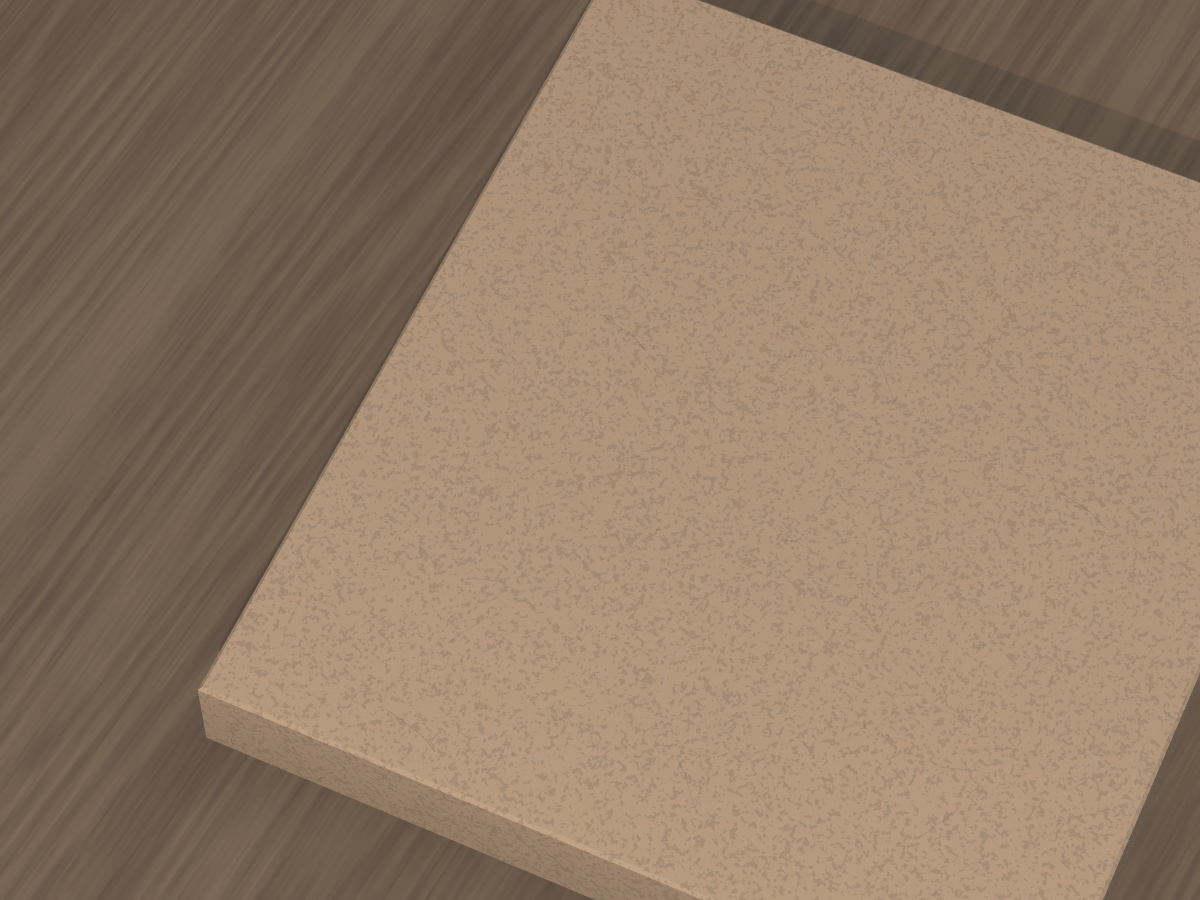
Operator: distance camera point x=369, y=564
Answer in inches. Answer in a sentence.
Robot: Point x=369, y=564 sits about 33.6 inches away.
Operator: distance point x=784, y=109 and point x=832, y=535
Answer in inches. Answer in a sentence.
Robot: I get 4.4 inches.
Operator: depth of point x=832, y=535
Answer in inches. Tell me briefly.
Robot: Somewhere near 33.7 inches.
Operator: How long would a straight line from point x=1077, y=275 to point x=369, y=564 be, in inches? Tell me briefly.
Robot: About 6.7 inches apart.
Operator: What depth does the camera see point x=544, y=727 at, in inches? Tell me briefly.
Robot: 32.8 inches or so.
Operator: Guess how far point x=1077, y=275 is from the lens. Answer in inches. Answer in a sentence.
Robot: The depth is 35.1 inches.
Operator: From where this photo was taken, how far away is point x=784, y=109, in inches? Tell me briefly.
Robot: Around 36.0 inches.
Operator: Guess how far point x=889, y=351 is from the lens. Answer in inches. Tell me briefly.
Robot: Approximately 34.7 inches.
